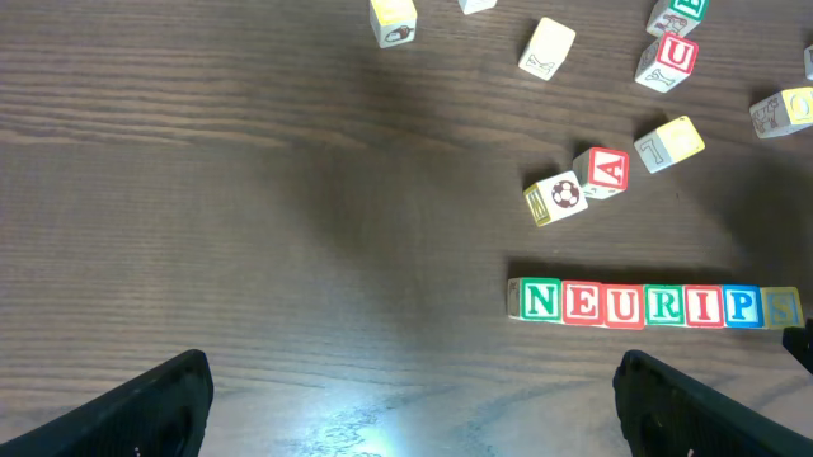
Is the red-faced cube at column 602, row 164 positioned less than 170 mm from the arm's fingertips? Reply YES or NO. NO
